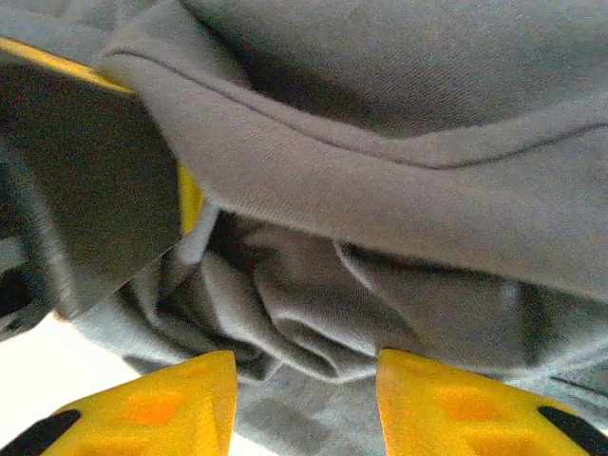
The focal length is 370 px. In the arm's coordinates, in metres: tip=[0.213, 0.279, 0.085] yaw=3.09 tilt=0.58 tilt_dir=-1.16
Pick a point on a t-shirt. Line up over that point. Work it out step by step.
T-shirt: pixel (380, 189)
Going straight down, the gripper lands at: (323, 349)
Gap right in the image ~ 0.021 m
Gap up in the image ~ 0.041 m
Image right, in the arm's axes = (cos(yaw), sin(yaw)) = (cos(3.09), sin(3.09)) = (-0.999, 0.052)
Image up, in the arm's axes = (-sin(yaw), cos(yaw)) = (-0.052, -0.999)
Move = gap right * image right + gap up * image up = 0.021 * (-0.999, 0.052) + 0.041 * (-0.052, -0.999) = (-0.023, -0.040) m
New position = tip + move = (0.213, 0.279) + (-0.023, -0.040) = (0.190, 0.239) m
Distance to move = sqrt((-0.023)**2 + (-0.040)**2) = 0.046 m
Lined up before moving (within 0.02 m)? 0.046 >= 0.02, so no
